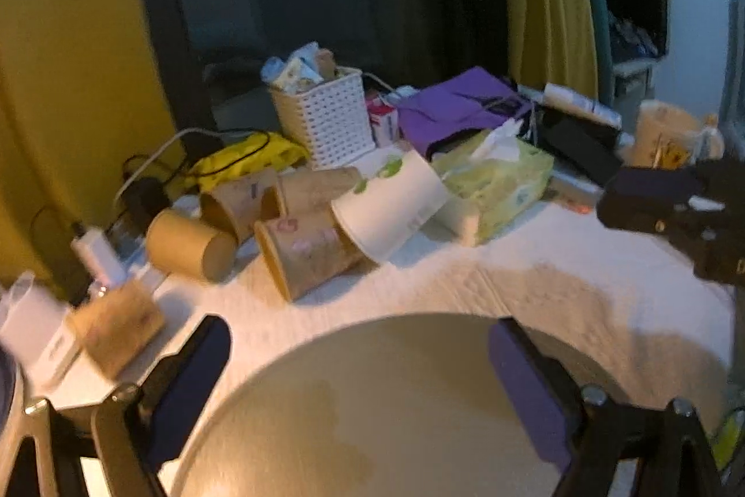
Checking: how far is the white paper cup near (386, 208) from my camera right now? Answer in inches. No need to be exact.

11 in

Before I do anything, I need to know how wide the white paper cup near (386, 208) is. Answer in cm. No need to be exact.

6 cm

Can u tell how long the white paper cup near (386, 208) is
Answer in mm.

83 mm

